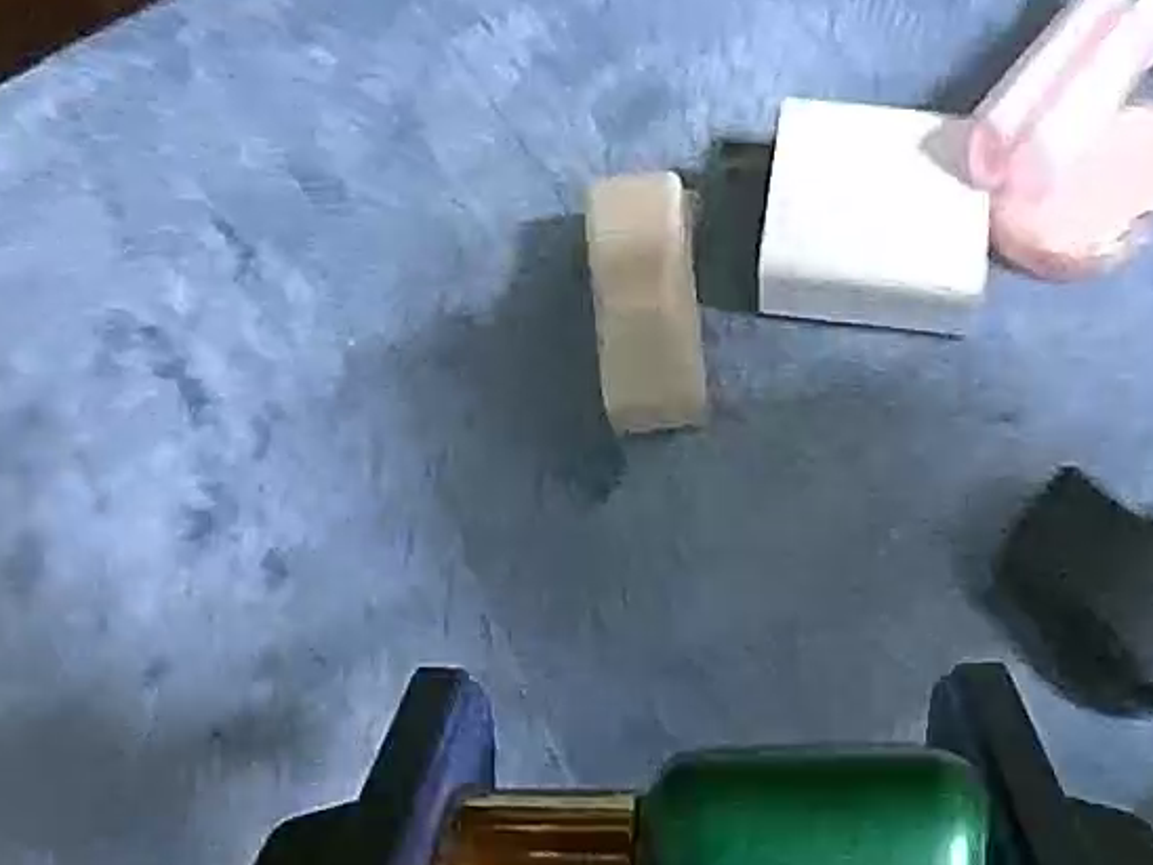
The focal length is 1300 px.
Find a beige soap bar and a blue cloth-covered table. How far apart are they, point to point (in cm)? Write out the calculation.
Beige soap bar: pixel (651, 304), depth ≈ 30.0 cm
Blue cloth-covered table: pixel (194, 335), depth ≈ 33.7 cm
Offset in the image plane ≈ 12.8 cm
Depth offset = 33.7 - 30.0 = 3.7 cm
Distance = √(offset in the image plane² + depth offset²) = √(12.8² + 3.7²) = 13.3 cm
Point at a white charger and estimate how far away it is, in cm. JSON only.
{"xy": [878, 245], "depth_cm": 31.2}
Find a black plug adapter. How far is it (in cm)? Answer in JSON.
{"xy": [1120, 602], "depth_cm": 27.9}
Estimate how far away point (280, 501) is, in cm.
31.6
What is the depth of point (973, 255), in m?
0.310
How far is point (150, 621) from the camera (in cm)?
30.3
